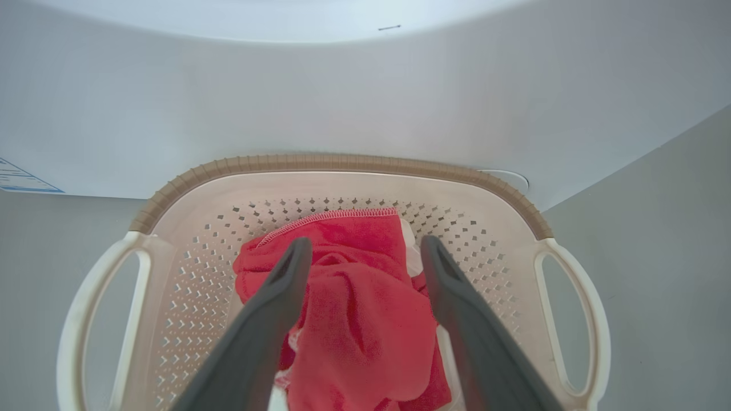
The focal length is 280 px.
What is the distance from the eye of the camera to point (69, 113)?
0.158 m

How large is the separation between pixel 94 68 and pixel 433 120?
186 millimetres

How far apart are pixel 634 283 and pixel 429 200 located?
0.363 meters

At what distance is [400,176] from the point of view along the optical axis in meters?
0.224

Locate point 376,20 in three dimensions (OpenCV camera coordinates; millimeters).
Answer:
(4, -77, 118)

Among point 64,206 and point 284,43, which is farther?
point 64,206

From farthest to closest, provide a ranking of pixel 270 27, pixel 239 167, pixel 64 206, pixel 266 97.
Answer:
pixel 64 206 → pixel 239 167 → pixel 266 97 → pixel 270 27

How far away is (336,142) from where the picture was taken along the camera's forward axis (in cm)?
20.0

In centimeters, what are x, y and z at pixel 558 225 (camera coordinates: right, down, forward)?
(27.1, 3.8, 38.7)

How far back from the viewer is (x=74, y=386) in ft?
0.468

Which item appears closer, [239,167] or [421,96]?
[421,96]

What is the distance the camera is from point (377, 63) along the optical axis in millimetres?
137

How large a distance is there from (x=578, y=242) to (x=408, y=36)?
1.317ft

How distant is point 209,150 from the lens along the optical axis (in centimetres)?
20.3

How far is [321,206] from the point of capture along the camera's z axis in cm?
24.0

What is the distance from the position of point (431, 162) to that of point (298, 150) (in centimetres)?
10.5

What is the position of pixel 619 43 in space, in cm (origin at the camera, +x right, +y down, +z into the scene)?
(12.0, -7.4, 12.5)

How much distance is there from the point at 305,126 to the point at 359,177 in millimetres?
63

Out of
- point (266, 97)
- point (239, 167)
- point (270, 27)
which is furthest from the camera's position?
point (239, 167)

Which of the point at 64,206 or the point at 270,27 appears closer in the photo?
the point at 270,27

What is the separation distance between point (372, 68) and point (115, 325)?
33.9 cm

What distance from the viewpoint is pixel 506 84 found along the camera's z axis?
0.151m

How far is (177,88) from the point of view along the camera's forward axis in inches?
5.79
